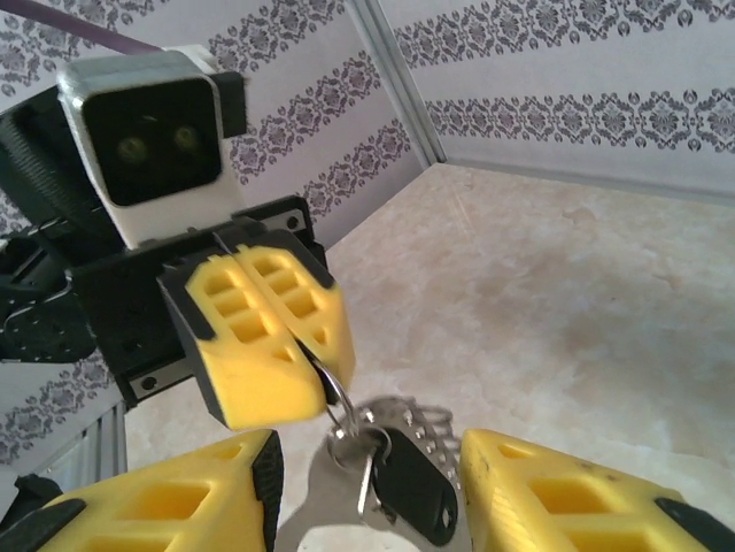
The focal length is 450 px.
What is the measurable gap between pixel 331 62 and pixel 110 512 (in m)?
0.813

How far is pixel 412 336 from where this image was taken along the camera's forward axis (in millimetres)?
540

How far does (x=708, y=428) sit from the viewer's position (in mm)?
319

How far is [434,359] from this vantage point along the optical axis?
0.494 metres

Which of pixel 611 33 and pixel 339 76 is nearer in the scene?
pixel 611 33

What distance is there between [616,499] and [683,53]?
524 millimetres

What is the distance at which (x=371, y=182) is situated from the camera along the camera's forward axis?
0.873 meters

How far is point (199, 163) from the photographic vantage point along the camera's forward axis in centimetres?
16.3

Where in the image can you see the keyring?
[333,397]

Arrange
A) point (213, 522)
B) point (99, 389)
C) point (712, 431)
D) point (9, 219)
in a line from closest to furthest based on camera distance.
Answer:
point (213, 522)
point (712, 431)
point (9, 219)
point (99, 389)

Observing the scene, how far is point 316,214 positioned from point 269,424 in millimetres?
723

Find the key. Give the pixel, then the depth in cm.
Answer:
(410, 489), 13.4 cm

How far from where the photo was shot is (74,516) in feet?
0.201

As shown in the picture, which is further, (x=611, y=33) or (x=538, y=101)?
(x=538, y=101)

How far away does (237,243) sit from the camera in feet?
0.553

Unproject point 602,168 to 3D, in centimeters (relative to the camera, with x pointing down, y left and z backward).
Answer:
(-15.0, -31.4, -60.1)

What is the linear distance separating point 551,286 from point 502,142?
13.24 inches

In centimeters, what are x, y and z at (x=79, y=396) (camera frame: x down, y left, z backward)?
(18.8, 47.0, -73.0)

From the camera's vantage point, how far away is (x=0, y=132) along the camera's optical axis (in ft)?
0.627
